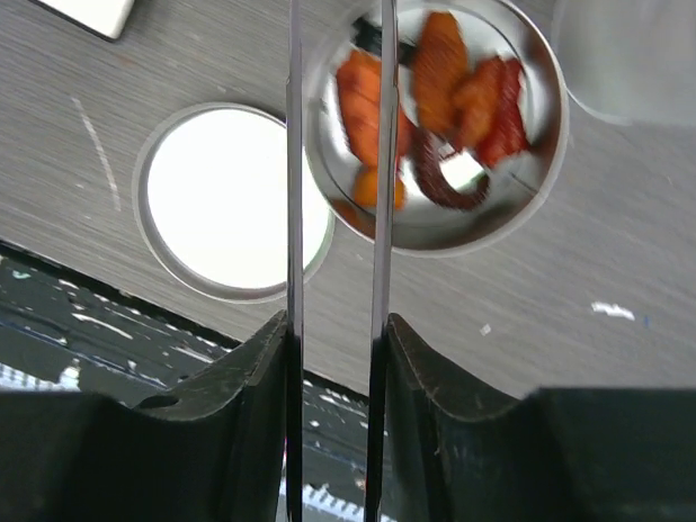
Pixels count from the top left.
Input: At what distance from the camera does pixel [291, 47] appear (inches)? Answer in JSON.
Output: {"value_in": 10.6}
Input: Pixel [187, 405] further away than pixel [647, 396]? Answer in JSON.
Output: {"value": true}
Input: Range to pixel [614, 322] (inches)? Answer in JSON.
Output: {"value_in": 12.8}
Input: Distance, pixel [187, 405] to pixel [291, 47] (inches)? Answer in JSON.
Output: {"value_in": 9.9}
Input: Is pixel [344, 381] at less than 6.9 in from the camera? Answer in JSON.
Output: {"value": false}
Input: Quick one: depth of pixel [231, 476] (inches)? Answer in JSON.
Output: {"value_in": 2.8}
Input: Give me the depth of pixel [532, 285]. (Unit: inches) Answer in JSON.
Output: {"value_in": 12.5}
